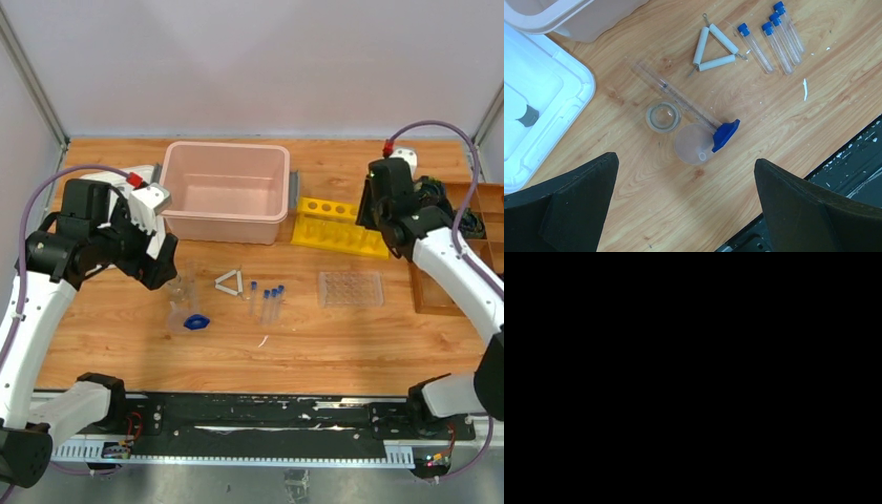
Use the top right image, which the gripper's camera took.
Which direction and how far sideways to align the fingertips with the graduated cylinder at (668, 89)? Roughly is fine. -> 1 inch left.
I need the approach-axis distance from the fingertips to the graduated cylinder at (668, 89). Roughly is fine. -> 8 inches.
